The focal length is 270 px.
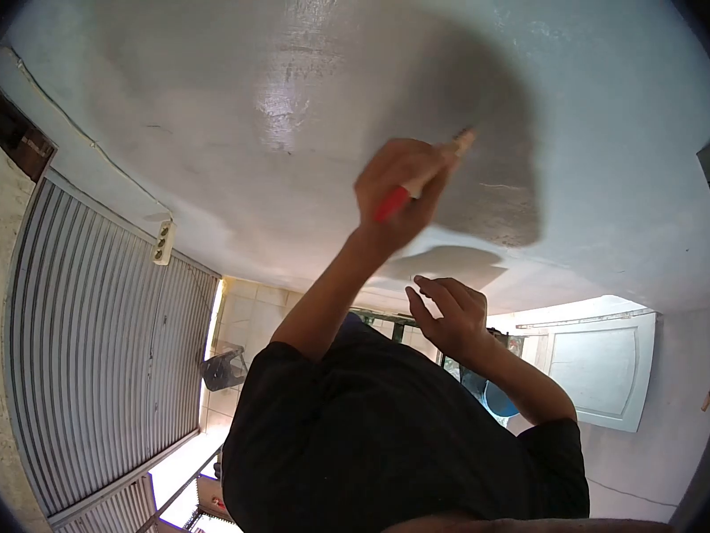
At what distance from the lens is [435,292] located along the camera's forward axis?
31.2 centimetres

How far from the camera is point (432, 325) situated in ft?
1.104

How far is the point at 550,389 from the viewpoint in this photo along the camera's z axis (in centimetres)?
31.4

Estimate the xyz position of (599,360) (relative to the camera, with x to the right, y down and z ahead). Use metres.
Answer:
(1.752, 0.664, 1.270)

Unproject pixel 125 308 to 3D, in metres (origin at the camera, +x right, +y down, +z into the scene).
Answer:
(-1.296, 0.239, 1.122)

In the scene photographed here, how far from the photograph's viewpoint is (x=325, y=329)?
351 millimetres

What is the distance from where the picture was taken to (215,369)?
1.887 metres

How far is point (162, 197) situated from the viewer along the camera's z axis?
2.307 feet

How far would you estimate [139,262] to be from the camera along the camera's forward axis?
121.8 centimetres

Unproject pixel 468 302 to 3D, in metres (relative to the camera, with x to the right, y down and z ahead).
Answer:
(0.133, 0.042, 0.299)

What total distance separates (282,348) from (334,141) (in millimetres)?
321

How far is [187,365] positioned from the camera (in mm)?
1909

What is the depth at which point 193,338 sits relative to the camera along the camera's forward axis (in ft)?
6.641
